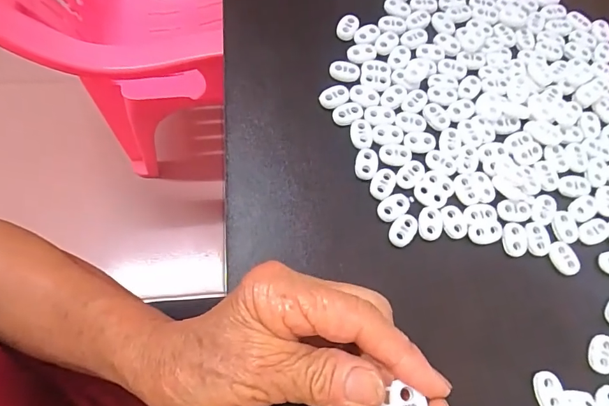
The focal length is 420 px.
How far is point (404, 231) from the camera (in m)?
0.270
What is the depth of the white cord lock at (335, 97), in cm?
30.1
